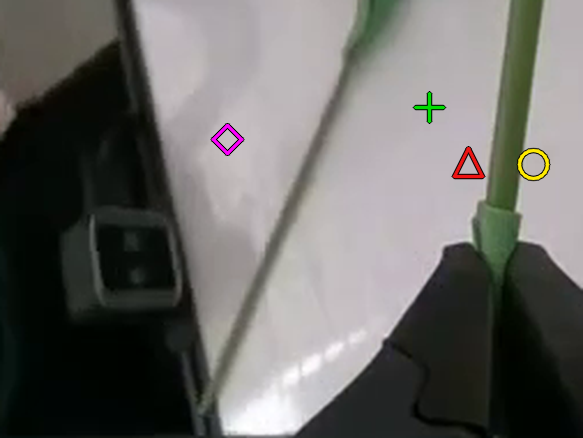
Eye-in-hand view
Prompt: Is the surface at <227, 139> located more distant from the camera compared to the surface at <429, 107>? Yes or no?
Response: yes

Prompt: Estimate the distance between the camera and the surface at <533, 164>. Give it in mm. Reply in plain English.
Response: The surface at <533, 164> sits 265 mm from the camera.

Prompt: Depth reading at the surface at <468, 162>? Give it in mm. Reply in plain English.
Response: The surface at <468, 162> sits 284 mm from the camera.

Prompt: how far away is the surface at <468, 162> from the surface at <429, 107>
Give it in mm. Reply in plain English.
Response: The actual distance between the surface at <429, 107> and the surface at <468, 162> is close to 31 mm.

